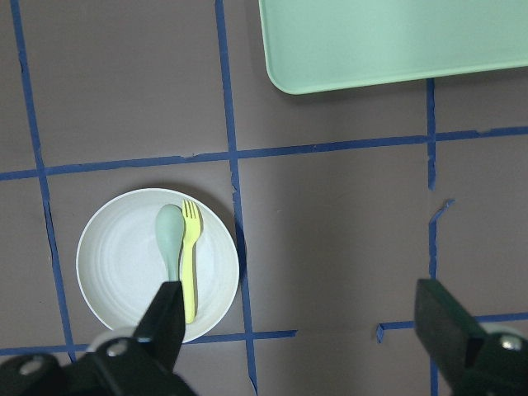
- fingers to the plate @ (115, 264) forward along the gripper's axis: 31 cm
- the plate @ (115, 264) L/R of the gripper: Left
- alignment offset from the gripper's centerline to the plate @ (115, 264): Left 22 cm, down 12 cm
